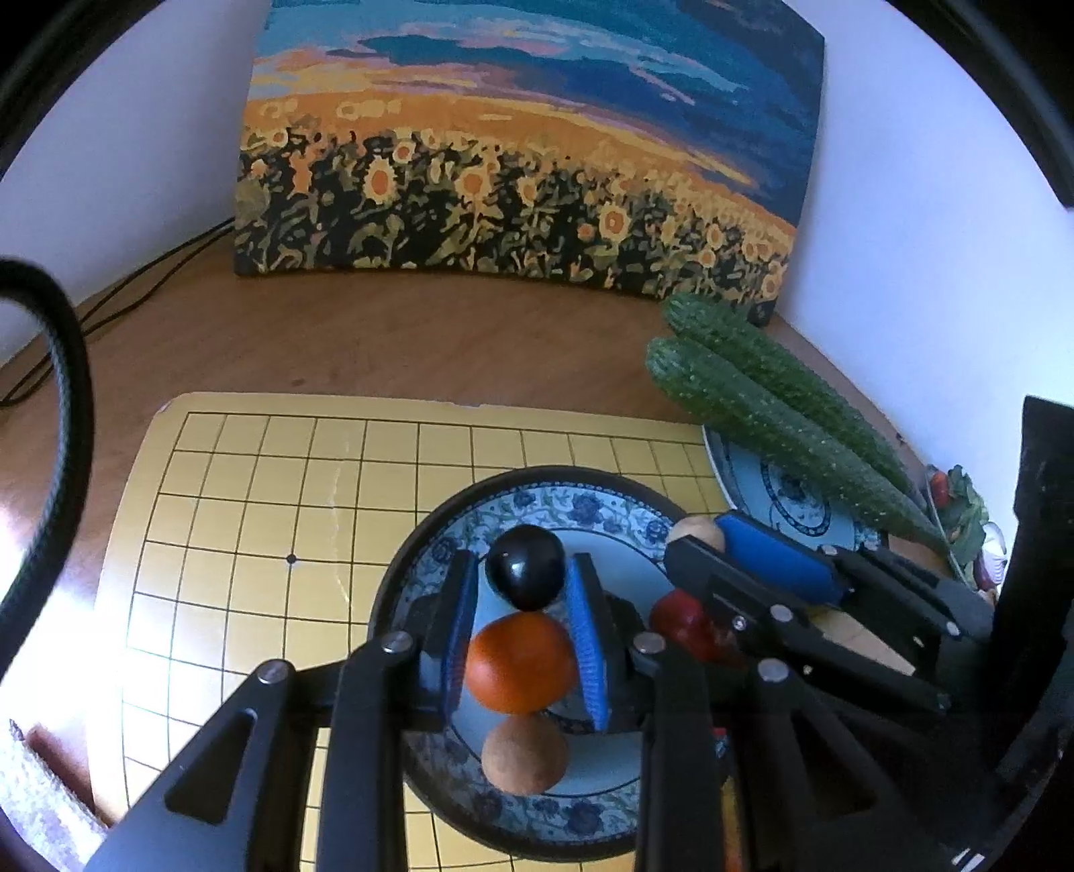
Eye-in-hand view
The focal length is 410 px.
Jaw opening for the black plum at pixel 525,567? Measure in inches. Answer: 1.0in
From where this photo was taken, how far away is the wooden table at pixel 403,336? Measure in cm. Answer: 22.0cm
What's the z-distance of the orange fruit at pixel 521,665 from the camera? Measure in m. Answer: 0.102m
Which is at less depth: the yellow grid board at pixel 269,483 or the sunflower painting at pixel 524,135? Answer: The yellow grid board
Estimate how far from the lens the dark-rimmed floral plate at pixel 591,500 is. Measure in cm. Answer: 16.8cm
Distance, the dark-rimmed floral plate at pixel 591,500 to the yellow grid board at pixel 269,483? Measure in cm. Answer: 13.4cm
